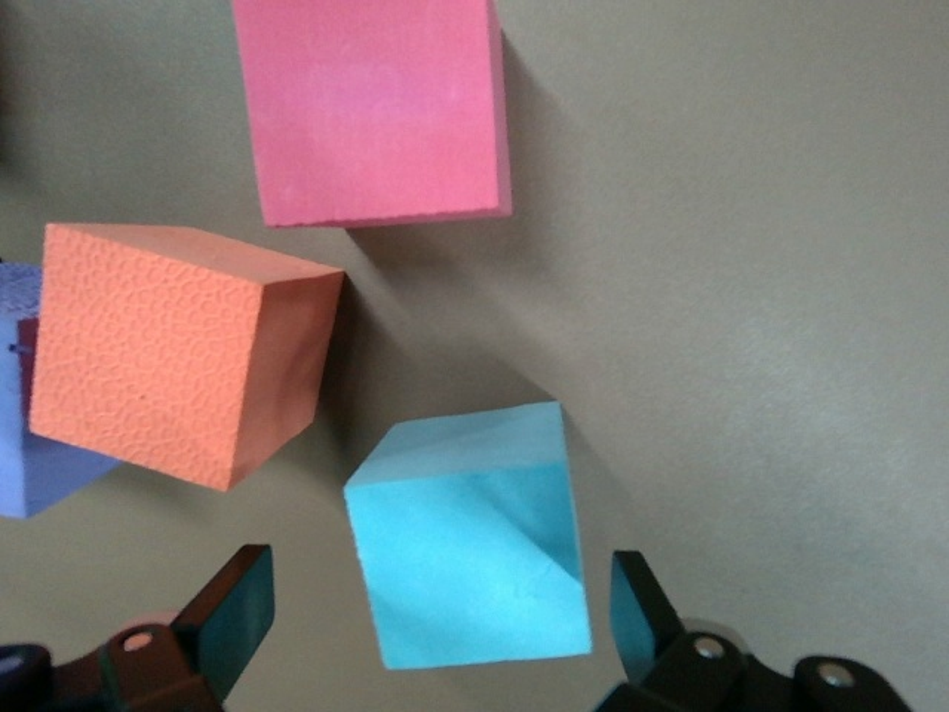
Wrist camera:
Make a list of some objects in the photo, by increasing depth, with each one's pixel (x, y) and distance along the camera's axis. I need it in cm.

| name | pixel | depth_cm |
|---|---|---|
| pink cube | [362, 113] | 13.4 |
| pink cube | [193, 355] | 14.9 |
| light blue cube | [464, 527] | 15.4 |
| light blue cube | [36, 472] | 17.0 |

